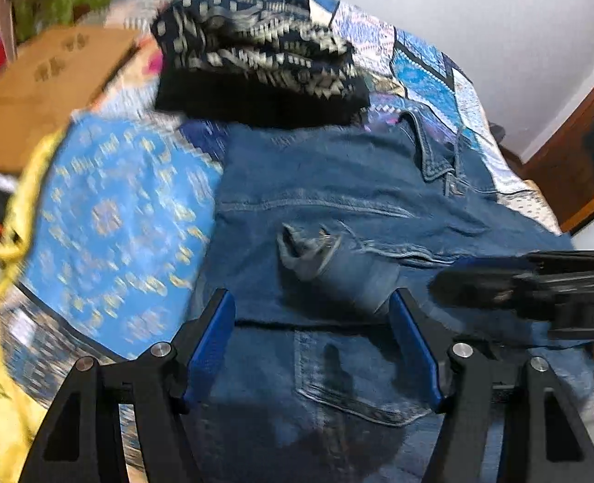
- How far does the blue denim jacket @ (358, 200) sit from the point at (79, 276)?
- 10 inches
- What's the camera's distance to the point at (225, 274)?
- 8 inches
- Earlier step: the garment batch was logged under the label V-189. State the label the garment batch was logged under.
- It was V-189.
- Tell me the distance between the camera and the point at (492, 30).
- 38 inches
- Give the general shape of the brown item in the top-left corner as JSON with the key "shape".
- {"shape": "flat and rectangular"}
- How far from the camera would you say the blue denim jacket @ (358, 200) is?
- 10 inches
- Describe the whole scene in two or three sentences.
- Blue denim clothing is laid out on a surface covered with patterned fabrics, with a folded black and white cloth above it and a light blue patterned cloth to the left. Black gripper fingers with blue pads reach in from the bottom edge, and another dark, blurry mechanical part enters from the right. A pale wall and some brown wood are visible in the upper right.
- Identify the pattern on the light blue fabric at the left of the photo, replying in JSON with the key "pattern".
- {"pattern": "floral"}
